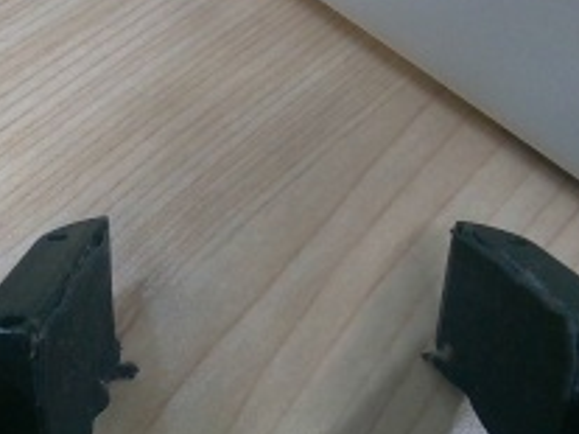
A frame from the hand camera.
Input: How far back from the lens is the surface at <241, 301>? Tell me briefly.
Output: Approximately 0.109 metres.
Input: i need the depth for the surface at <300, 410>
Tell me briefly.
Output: Somewhere near 0.101 metres.
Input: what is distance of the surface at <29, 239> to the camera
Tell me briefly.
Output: 0.109 metres from the camera.
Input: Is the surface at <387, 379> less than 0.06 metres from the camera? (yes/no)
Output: no
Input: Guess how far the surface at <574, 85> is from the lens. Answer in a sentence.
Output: The camera is 0.108 metres from the surface at <574, 85>.
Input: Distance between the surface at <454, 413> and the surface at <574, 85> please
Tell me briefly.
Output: Just about 0.059 metres.
